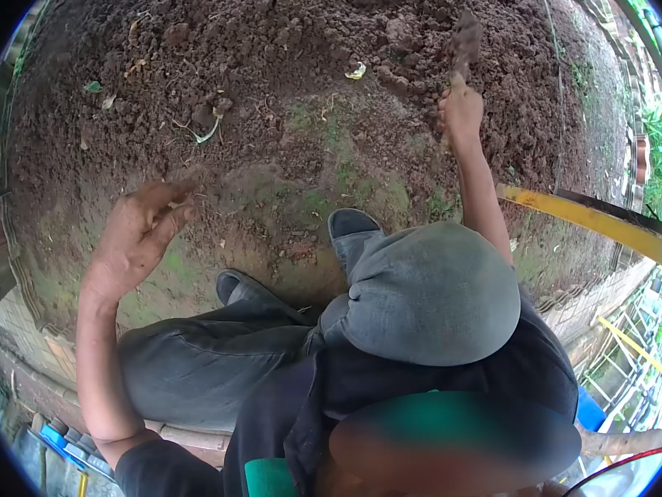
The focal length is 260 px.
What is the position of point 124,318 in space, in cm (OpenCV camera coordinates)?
(-59.3, 20.3, 52.6)

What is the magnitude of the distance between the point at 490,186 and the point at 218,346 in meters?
0.419

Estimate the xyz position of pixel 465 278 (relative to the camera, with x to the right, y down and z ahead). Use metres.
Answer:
(0.082, 0.019, 0.139)

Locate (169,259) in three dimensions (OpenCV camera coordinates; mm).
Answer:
(-366, 26, 490)

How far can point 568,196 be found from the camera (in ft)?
1.625

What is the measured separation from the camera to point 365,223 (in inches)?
19.29

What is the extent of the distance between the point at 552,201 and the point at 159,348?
66.6cm

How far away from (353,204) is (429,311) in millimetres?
380

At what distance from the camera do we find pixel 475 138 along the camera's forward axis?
282 mm

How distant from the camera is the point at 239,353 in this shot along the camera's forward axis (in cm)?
29.7

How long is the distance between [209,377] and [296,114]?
437mm

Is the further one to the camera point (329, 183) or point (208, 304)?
point (208, 304)

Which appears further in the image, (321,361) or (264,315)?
(264,315)

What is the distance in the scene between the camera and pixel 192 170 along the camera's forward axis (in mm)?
427

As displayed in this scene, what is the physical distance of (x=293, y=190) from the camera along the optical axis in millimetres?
479

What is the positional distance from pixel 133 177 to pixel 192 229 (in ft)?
0.617

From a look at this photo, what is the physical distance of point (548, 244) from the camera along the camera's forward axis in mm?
650

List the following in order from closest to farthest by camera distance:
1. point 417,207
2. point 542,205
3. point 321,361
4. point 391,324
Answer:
point 391,324 < point 321,361 < point 542,205 < point 417,207

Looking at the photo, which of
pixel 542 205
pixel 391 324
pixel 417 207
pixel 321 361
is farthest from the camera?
pixel 417 207

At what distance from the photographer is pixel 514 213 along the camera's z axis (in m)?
0.560

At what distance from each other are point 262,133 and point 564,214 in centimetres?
60.0

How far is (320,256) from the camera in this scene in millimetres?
541

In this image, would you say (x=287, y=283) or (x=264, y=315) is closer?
(x=264, y=315)
